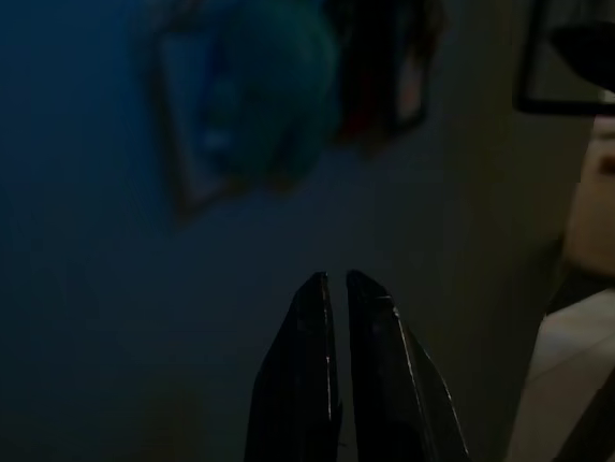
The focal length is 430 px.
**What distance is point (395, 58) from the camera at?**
26.3 centimeters

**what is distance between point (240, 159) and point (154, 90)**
5.3 centimeters

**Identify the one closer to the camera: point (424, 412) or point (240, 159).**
Point (424, 412)

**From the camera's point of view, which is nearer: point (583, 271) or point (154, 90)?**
Point (154, 90)

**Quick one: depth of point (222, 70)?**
20.2 centimeters

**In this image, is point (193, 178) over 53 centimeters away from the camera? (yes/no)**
No

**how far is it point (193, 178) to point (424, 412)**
17.9 centimeters

